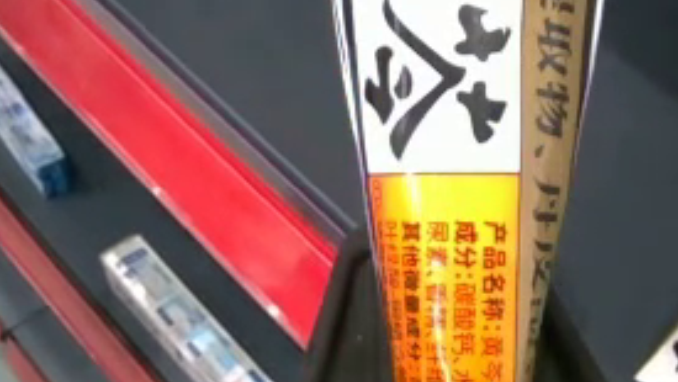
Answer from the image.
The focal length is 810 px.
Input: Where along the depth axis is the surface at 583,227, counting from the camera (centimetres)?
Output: That's 29.4 centimetres.
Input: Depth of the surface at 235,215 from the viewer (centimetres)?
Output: 29.6 centimetres.
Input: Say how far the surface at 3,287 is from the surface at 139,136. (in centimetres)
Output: Around 84.5 centimetres, point to point.
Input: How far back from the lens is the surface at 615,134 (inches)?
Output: Estimated at 12.7 inches.
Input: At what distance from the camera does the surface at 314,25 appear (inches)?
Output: 13.5 inches or so.
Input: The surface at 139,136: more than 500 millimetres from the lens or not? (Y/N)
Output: N.
